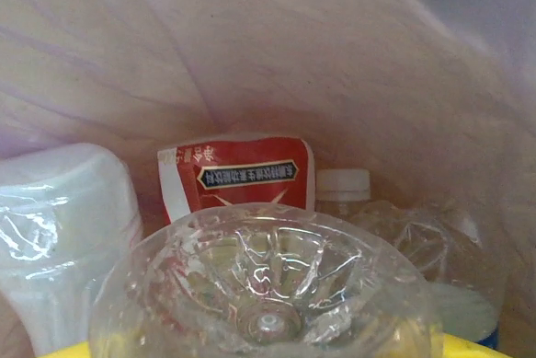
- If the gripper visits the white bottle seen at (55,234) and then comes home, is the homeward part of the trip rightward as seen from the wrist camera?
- Yes.
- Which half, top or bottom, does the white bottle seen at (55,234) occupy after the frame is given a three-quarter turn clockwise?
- Bottom.
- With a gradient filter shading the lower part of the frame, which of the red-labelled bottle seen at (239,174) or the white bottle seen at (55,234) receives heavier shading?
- The white bottle.
